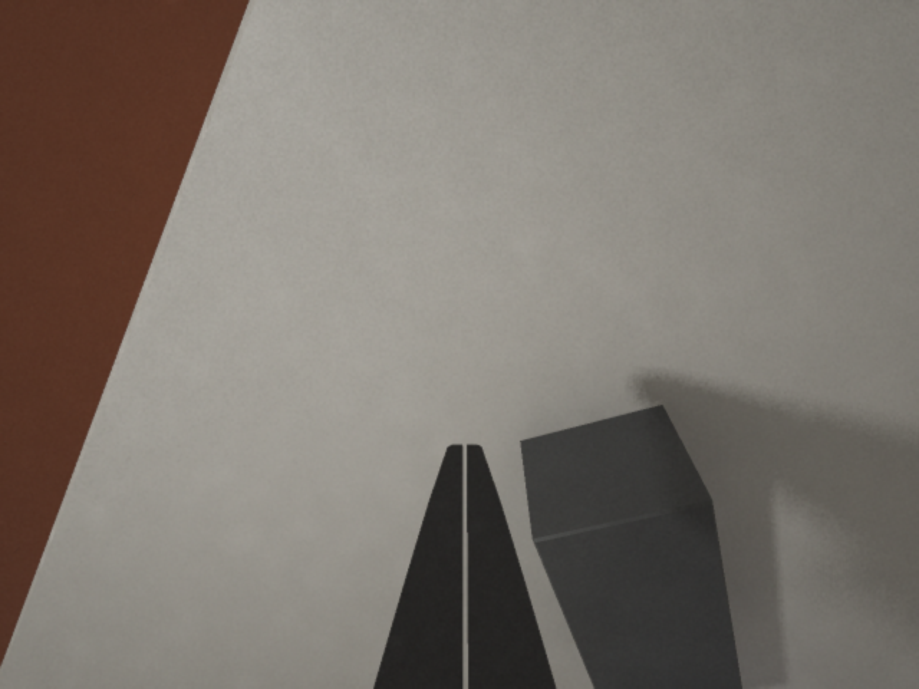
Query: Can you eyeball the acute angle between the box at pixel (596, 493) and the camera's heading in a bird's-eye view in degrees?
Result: 21
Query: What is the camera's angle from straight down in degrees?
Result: 30
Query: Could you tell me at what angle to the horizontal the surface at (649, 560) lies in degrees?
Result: 0
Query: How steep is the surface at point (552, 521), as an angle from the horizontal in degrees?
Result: 90
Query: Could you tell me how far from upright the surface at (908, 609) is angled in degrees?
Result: 90
